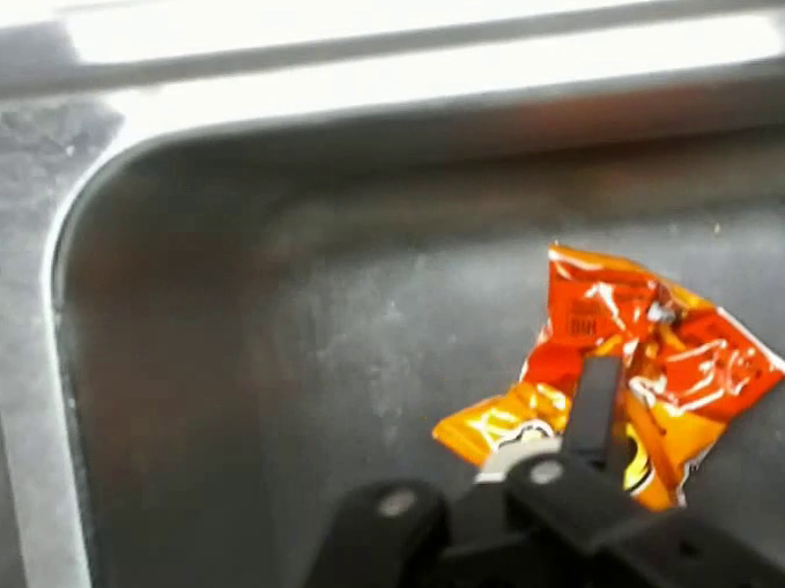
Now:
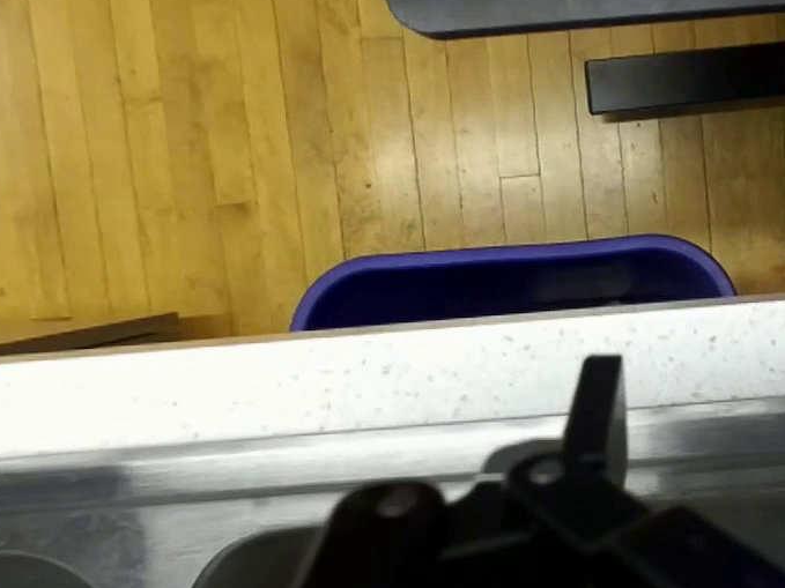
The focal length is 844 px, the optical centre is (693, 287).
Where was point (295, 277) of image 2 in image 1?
hidden
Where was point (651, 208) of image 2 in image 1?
hidden
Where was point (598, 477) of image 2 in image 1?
on the gripper
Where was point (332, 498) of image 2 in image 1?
[245, 83]
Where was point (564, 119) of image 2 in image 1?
out of view
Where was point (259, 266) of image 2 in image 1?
hidden
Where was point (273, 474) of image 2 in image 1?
[163, 46]
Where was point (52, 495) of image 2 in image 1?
out of view
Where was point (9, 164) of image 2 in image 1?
out of view
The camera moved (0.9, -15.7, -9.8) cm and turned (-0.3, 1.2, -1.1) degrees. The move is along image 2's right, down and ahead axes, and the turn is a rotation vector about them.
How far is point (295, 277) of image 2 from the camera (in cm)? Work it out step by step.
Match in image 1: hidden, so can't triangulate
Estimated depth ≈ 124.3 cm
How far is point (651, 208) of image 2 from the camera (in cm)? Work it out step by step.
Match in image 1: hidden, so can't triangulate
Estimated depth ≈ 122.4 cm
